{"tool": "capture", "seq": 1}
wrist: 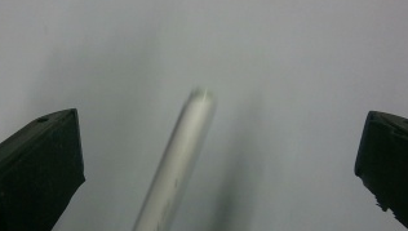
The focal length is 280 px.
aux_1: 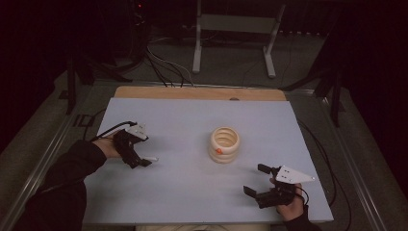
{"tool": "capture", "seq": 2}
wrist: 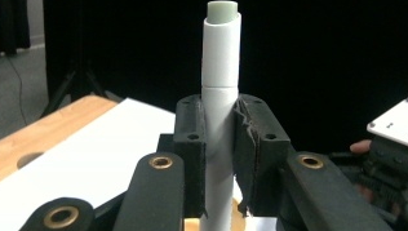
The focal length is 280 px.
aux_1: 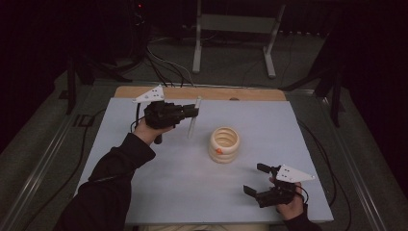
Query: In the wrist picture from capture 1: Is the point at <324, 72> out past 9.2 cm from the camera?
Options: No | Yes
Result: Yes
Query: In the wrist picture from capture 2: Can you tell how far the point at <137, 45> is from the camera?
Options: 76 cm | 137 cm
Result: 137 cm
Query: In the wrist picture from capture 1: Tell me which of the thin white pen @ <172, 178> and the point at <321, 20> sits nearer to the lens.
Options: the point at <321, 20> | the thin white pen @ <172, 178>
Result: the thin white pen @ <172, 178>
